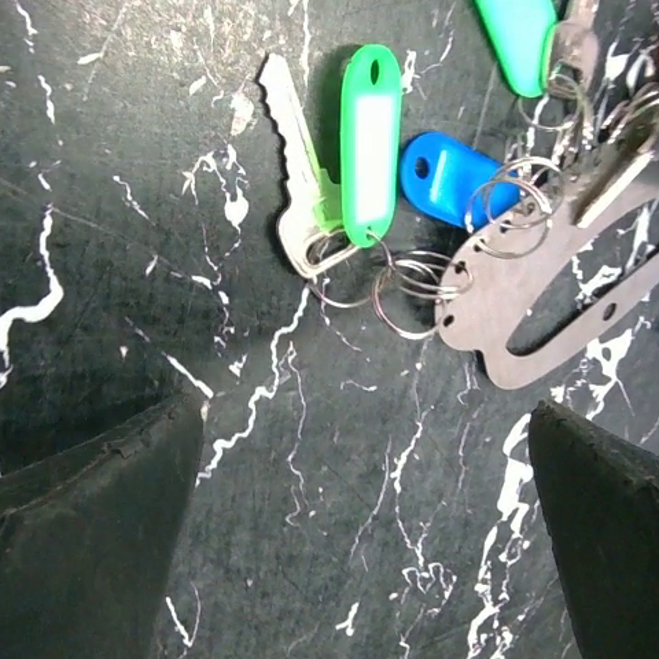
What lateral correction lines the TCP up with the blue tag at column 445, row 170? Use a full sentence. Seen from the wrist camera, the blue tag at column 445, row 170 is offset from the fingertips by 0.022 m to the right.
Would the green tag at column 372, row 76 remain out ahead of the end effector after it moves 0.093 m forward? No.
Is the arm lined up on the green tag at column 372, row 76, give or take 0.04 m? No.
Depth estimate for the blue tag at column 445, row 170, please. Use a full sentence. The distance between the lens and the blue tag at column 445, row 170 is 0.161 m.
